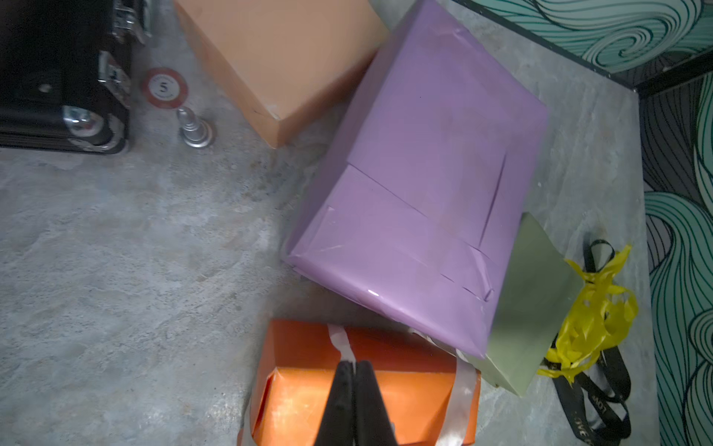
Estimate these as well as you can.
<question>Any idea how wide the silver pawn is? Roughly is fine.</question>
<answer>4 cm</answer>
<question>Which is at less depth: the orange box at (414, 369) or the silver pawn?
1: the silver pawn 2: the orange box</question>
<answer>2</answer>
